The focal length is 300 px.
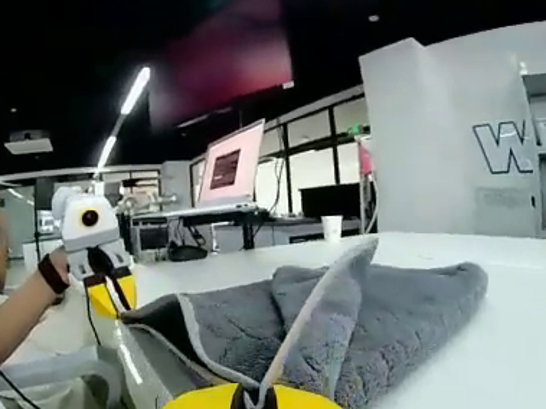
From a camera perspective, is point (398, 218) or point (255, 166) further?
point (398, 218)

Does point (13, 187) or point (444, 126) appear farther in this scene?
point (13, 187)

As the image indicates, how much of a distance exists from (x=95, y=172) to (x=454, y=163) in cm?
623.0

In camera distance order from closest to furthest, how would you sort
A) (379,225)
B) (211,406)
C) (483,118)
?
(211,406)
(483,118)
(379,225)

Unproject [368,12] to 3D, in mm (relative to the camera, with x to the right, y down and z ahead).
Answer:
(920, -1850, 2370)

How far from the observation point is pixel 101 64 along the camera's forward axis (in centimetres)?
281.2

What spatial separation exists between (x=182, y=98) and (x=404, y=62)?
250.7 centimetres

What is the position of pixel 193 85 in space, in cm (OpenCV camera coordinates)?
(-24.6, -39.3, 91.5)

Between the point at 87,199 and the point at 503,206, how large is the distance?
9.377 feet

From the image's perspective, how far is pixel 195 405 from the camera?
3.05 inches

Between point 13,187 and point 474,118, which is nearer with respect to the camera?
point 474,118

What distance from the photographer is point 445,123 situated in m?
2.48

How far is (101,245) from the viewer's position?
346 mm

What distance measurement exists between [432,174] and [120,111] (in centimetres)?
420.8

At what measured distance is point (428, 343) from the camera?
0.17 metres

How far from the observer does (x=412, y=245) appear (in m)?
0.80

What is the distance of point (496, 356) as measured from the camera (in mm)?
154

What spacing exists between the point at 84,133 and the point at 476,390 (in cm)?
575.6

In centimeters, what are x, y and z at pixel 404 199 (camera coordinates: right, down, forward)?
(122.9, -7.7, 268.0)

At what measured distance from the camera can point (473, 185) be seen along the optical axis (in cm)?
234.3

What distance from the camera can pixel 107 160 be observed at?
18.310 ft

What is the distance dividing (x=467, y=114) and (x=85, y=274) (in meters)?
3.04

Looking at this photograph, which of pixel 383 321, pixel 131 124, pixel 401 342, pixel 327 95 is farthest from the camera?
pixel 131 124
